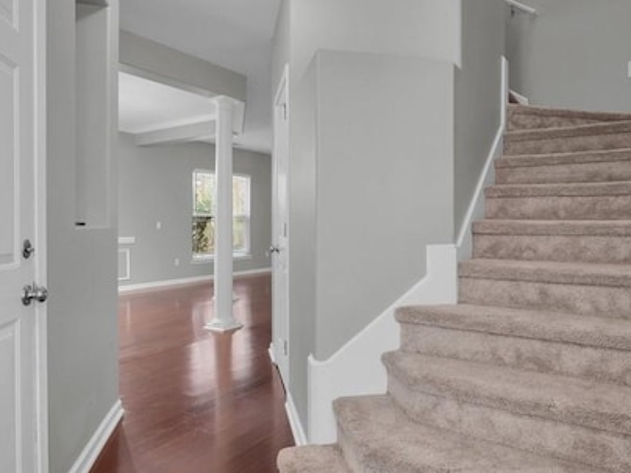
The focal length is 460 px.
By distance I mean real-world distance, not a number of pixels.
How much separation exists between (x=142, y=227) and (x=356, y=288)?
20.6ft

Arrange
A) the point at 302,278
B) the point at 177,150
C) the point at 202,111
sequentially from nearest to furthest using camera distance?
the point at 302,278, the point at 202,111, the point at 177,150

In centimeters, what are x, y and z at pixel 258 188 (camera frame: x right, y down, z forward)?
(-116, -102, 960)

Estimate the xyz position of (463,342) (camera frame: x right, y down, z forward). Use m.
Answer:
(0.57, 0.40, 1.77)

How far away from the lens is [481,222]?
2.23 metres

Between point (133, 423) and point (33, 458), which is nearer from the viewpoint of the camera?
point (33, 458)

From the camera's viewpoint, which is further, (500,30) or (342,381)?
(500,30)

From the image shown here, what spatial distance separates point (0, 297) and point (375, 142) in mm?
1458

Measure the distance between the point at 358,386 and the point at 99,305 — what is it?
4.37ft

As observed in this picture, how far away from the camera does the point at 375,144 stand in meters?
2.01

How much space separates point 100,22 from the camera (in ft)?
7.92

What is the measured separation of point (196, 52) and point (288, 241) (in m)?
2.17

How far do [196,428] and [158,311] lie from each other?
343 centimetres

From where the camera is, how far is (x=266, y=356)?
3.82m

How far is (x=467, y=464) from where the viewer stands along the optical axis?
134cm

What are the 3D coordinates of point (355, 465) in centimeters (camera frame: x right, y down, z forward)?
(14, 76, 157)

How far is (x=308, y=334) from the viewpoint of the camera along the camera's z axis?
2.17m

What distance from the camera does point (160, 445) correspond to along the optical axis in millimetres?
2333

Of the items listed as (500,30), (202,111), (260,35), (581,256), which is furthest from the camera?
(202,111)

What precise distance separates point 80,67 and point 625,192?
272 cm

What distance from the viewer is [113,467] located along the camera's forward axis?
84.4 inches

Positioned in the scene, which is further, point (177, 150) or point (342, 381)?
point (177, 150)

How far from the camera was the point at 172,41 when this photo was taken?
3.74 meters
